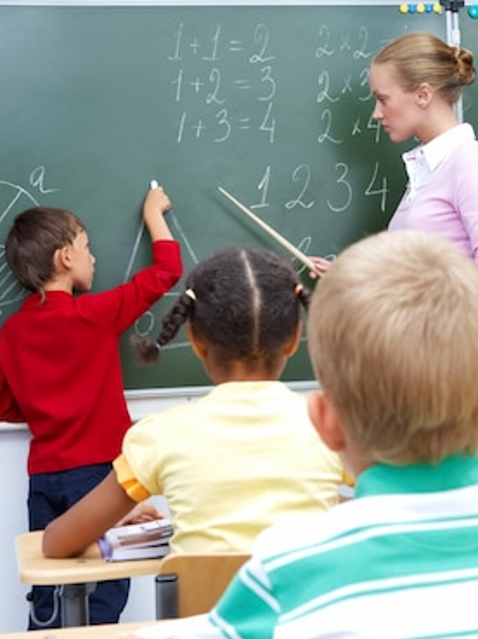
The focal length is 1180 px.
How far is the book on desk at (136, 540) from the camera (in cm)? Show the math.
Opposite edges: (99, 548), (173, 535)
Physical size ≈ 14.7 cm
Size in the image = sqrt((173 - 99)^2 + (548 - 535)^2) = 75 px
Distance from the camera = focal length * physical size / size in the image = 1180 * 14.7 / 75 = 231.3 cm
